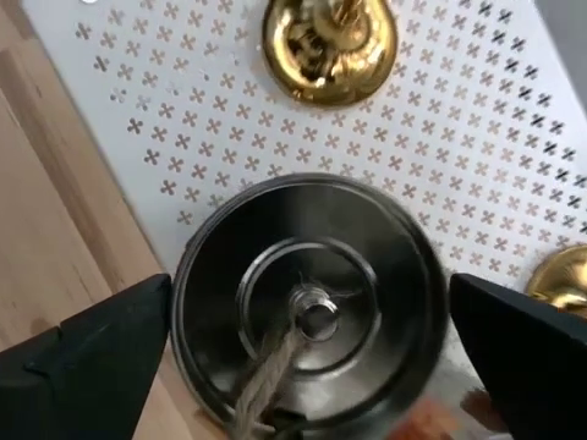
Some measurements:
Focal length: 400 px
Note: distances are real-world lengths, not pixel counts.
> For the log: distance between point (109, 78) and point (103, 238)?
Straight line: 0.185 m.
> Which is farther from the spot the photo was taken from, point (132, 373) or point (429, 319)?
Point (429, 319) is farther.
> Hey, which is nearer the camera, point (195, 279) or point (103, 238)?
Point (195, 279), it seems.
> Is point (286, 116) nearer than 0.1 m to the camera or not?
Nope
